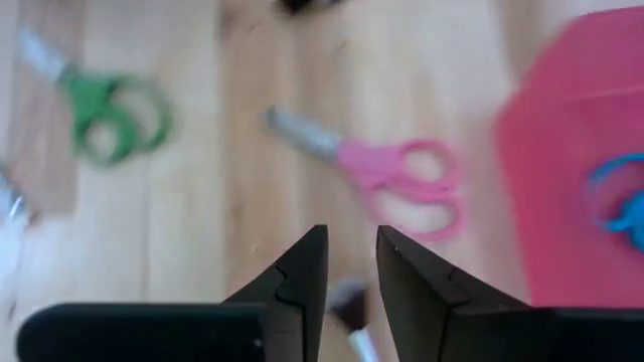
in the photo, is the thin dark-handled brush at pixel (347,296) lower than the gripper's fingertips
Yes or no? Yes.
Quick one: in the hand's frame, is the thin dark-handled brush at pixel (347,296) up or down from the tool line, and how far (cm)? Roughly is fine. Down 5 cm.
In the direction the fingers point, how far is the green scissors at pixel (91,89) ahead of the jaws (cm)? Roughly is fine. 11 cm.
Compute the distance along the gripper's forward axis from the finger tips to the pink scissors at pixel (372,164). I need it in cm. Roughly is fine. 8 cm.
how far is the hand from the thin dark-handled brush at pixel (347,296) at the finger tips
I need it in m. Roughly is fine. 0.06 m.
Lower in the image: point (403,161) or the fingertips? The fingertips.
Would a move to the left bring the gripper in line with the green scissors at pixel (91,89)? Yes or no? Yes.
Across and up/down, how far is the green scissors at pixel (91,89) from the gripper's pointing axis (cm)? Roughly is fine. Left 15 cm and up 4 cm.
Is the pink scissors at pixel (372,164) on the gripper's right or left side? Right.
